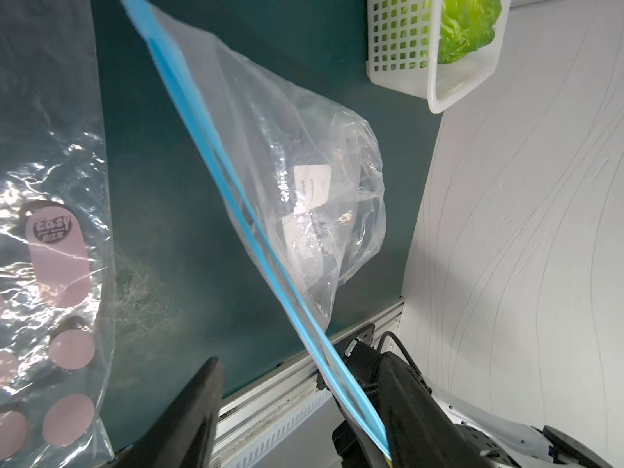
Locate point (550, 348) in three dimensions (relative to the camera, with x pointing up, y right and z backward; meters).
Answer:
(-0.230, 0.507, -0.587)

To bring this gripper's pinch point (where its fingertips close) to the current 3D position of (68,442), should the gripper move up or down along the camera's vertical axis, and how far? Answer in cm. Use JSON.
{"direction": "down", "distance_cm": 9.8}

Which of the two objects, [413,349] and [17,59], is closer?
[17,59]

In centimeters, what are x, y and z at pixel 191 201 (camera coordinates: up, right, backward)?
(2.6, -10.2, -21.8)

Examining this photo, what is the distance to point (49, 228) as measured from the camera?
0.153 meters

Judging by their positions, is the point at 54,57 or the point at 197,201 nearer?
the point at 54,57

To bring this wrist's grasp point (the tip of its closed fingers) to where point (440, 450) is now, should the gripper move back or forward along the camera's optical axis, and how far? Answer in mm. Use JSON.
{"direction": "back", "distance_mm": 35}

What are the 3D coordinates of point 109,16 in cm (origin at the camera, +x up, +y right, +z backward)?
(12.2, -12.1, -14.8)

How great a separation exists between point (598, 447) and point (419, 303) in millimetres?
394

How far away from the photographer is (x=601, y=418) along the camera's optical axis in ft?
1.786

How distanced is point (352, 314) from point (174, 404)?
483 millimetres

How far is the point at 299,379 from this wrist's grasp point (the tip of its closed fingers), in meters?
0.377

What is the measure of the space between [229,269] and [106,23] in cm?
19.7

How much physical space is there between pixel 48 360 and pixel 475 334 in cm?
78.4

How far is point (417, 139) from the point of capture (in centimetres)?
55.8

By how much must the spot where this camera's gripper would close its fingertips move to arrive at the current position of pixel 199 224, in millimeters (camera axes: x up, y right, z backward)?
(56, -96, -131)

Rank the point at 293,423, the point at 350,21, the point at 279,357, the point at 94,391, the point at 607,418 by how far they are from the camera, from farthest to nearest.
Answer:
the point at 607,418 → the point at 293,423 → the point at 279,357 → the point at 350,21 → the point at 94,391

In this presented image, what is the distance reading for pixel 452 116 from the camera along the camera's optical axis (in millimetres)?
704

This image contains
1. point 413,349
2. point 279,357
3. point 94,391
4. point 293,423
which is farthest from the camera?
point 413,349

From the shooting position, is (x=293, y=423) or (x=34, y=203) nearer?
(x=34, y=203)

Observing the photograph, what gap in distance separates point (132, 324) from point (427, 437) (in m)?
0.224

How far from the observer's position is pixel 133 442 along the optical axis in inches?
9.27

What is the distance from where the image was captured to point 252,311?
0.309m

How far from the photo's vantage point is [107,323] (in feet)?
0.629

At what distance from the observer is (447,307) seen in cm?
71.3

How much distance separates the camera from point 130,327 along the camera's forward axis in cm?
20.6

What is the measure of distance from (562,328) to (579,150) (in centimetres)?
34.9
